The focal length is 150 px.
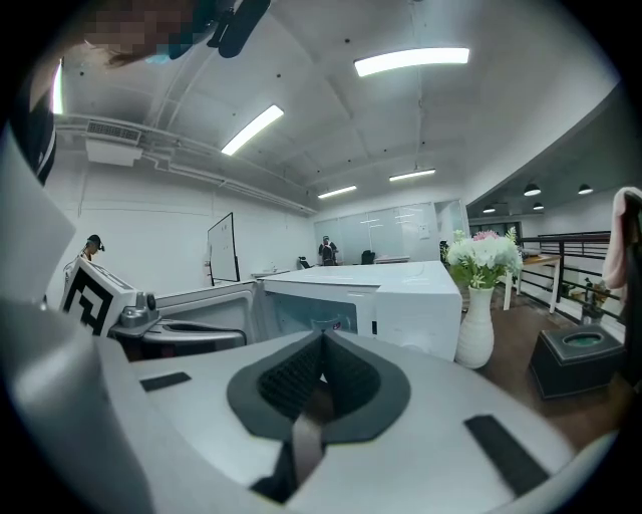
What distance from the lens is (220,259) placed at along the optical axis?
6.901ft

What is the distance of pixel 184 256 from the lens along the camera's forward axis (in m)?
2.268

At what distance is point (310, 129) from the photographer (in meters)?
2.740

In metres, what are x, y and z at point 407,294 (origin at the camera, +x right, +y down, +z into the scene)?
(0.091, 0.041, 0.152)

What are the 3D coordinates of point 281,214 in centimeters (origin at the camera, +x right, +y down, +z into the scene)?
(-140.1, -137.9, 468.3)

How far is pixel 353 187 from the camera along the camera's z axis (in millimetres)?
4351

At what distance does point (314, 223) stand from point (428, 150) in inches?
182.11

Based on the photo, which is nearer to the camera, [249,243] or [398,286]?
[398,286]

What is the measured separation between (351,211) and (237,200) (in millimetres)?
3664

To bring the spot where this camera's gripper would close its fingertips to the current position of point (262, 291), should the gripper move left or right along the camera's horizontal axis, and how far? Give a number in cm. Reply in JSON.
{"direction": "left", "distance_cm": 16.7}

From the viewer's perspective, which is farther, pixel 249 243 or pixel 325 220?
pixel 325 220

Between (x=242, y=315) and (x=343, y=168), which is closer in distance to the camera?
(x=242, y=315)

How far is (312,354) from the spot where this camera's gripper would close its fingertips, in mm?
20

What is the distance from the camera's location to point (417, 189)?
4163 millimetres

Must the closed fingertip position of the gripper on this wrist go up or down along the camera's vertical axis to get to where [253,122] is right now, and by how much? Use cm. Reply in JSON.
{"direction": "up", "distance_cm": 181.0}

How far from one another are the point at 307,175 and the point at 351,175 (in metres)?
1.479

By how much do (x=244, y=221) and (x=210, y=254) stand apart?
139.3 cm

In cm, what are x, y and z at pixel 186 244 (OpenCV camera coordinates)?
(-267.4, -24.4, 231.6)

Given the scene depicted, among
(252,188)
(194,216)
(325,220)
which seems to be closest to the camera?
(194,216)

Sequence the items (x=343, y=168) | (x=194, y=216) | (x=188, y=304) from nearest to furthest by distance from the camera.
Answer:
(x=188, y=304)
(x=194, y=216)
(x=343, y=168)

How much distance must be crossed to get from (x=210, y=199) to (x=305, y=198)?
320.4 cm

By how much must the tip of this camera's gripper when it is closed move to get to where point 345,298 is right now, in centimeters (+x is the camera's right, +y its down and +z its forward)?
(4.1, 1.4, 13.3)

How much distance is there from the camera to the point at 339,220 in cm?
543.9

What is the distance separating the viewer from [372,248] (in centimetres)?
491.1

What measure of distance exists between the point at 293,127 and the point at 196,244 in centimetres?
317.0

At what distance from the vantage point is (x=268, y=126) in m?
2.501

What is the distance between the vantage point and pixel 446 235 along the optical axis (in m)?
3.889
